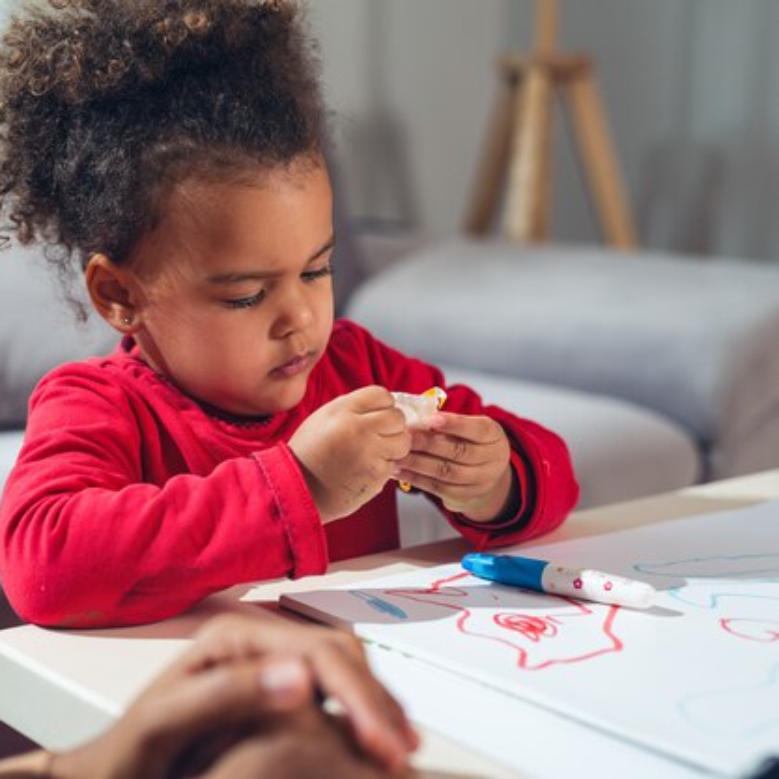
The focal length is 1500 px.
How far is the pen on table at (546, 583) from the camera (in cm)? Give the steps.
Endpoints: (461, 560), (656, 598)
Real size: about 11.3 cm
Size in pixels = sqrt((656 - 461)^2 + (598 - 560)^2) = 199 px
Distance from the camera = focal length * real size / size in pixels = 1500 * 11.3 / 199 = 85.2 cm
